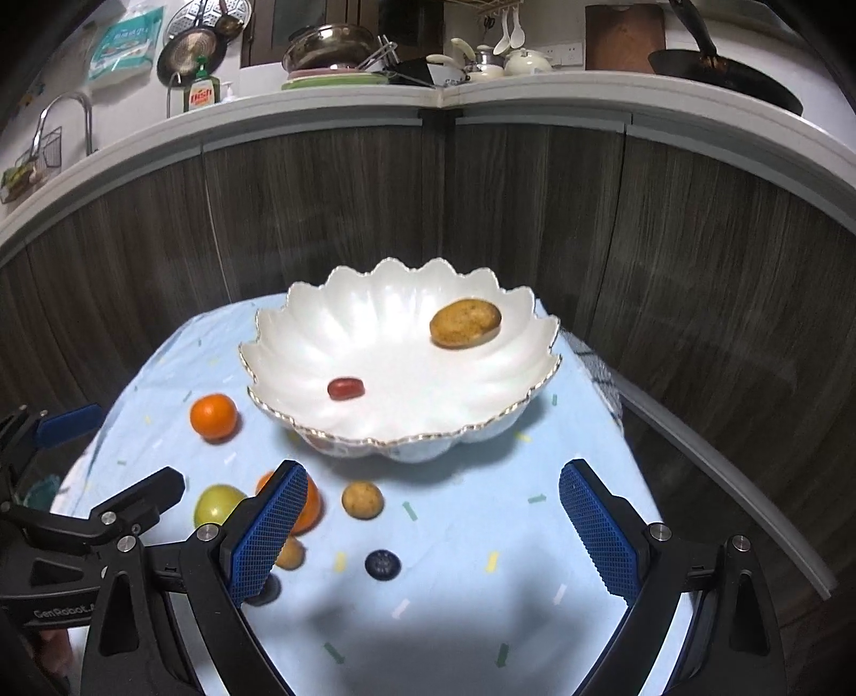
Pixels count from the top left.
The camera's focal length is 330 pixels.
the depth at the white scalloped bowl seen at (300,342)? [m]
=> 0.330 m
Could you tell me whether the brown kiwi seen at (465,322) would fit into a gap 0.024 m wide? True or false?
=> false
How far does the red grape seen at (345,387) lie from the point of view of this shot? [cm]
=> 28.5 cm
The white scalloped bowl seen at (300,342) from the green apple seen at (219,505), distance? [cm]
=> 20.3 cm
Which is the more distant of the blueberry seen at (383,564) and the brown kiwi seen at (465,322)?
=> the brown kiwi
